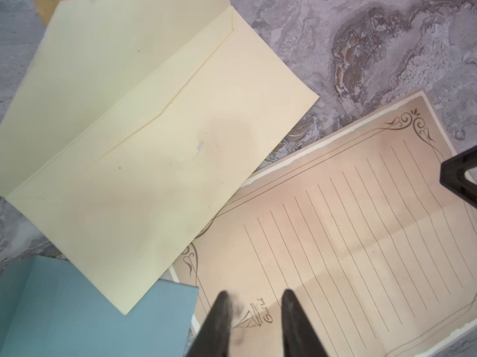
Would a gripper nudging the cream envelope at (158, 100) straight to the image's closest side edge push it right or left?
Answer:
left
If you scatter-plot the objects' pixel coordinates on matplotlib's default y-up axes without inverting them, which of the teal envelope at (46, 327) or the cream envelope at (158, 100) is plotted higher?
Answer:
the teal envelope
